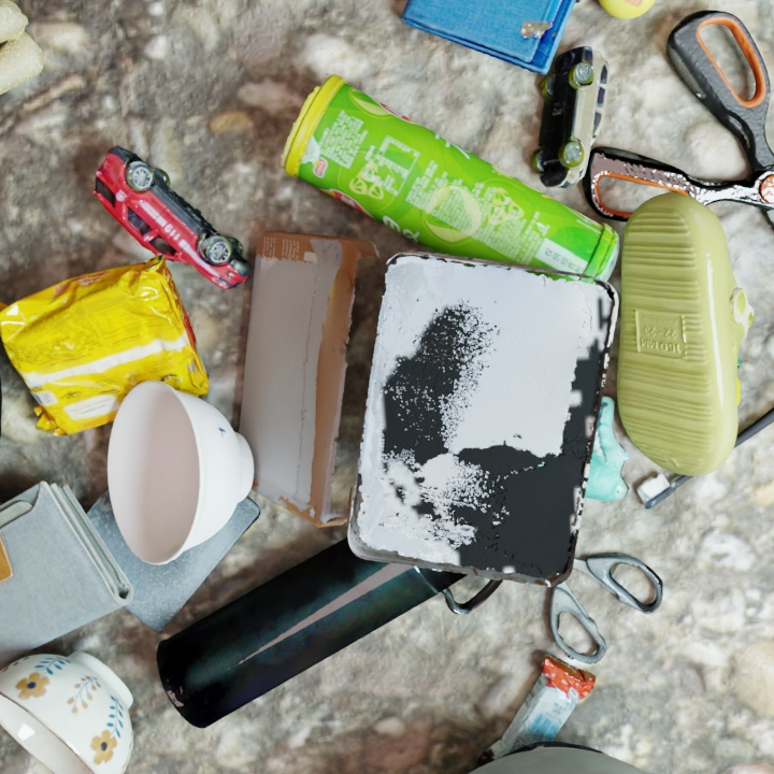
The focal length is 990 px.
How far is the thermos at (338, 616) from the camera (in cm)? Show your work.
Opposite edges: (185, 721), (500, 581)
Physical size across the line of sight ≈ 23.8 cm
Size in pixels = √((500 − 185)² + (721 − 581)²) = 345 px
Distance = focal length × physical size ÷ size in pixels = 990 × 23.8 ÷ 345 = 68.3 cm
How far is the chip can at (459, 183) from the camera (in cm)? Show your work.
Opposite edges: (298, 115), (609, 279)
Physical size across the line of sight ≈ 22.9 cm
Size in pixels = √((609 − 298)² + (279 − 115)²) = 352 px
Distance = focal length × physical size ÷ size in pixels = 990 × 22.9 ÷ 352 = 64.4 cm
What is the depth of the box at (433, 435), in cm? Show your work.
Opposite edges: (241, 382), (596, 435)
Physical size across the line of sight ≈ 21.7 cm
Size in pixels = √((596 − 241)² + (435 − 382)²) = 359 px
Distance = focal length × physical size ÷ size in pixels = 990 × 21.7 ÷ 359 = 59.8 cm
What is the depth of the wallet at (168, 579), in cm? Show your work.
Opposite edges: (88, 512), (261, 512)
Physical size across the line of sight ≈ 12.3 cm
Size in pixels = 261 − 88 = 173 px
Distance = focal length × physical size ÷ size in pixels = 990 × 12.3 ÷ 173 = 70.4 cm
